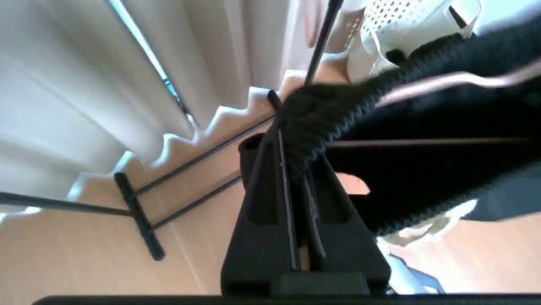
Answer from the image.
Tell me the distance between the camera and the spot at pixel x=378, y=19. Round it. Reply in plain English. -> Relative to the camera, the spot at pixel x=378, y=19 sits at a depth of 124 cm.
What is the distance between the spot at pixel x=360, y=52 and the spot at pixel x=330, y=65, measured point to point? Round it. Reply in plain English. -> The spot at pixel x=360, y=52 and the spot at pixel x=330, y=65 are 24 cm apart.
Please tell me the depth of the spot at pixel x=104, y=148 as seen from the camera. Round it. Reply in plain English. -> The spot at pixel x=104, y=148 appears at a camera distance of 102 cm.
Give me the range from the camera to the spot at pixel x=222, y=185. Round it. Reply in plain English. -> Relative to the camera, the spot at pixel x=222, y=185 sits at a depth of 119 cm.
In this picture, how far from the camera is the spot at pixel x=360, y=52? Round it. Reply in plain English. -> From the lens, the spot at pixel x=360, y=52 is about 114 cm away.
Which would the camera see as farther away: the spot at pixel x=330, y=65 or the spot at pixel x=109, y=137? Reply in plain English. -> Of the pair the spot at pixel x=330, y=65 and the spot at pixel x=109, y=137, the one farther out is the spot at pixel x=330, y=65.
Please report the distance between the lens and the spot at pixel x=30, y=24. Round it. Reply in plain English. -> Along the camera's viewing axis, the spot at pixel x=30, y=24 is 51 cm out.
